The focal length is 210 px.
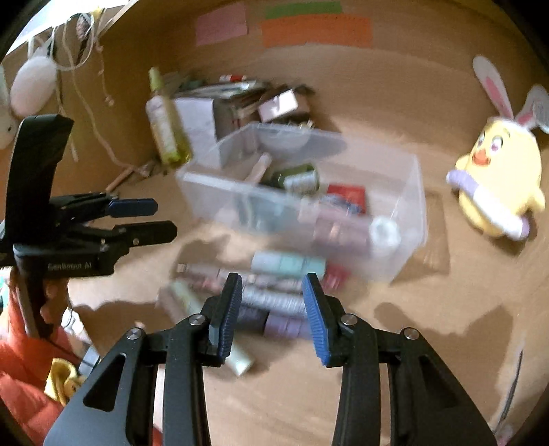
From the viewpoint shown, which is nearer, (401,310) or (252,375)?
(252,375)

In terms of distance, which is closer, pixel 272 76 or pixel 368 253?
pixel 368 253

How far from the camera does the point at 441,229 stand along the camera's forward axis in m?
0.223

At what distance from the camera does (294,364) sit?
145 mm

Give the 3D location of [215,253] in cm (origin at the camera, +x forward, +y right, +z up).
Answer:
(23.6, -6.3, -3.0)

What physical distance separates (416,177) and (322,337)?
210 mm

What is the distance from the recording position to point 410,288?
17.6cm

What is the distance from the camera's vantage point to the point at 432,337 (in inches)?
5.33

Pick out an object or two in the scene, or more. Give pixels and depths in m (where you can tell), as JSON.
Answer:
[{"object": "clear plastic bin", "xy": [219, 187]}, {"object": "yellow chick plush", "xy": [497, 171]}, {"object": "green bottle", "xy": [164, 126], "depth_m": 0.333}, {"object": "orange sleeve", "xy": [20, 360]}]

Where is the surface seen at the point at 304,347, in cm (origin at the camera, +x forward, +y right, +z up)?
(15.5, 2.8, -9.9)

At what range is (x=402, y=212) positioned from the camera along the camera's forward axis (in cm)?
22.5

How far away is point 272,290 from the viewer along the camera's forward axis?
7.35 inches

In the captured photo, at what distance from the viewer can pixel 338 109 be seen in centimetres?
33.8

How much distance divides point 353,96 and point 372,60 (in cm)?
8.3

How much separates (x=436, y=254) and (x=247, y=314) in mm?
226

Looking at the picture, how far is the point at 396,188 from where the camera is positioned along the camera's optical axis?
0.262 meters

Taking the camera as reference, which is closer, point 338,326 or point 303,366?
point 338,326

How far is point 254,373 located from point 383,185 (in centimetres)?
28.2
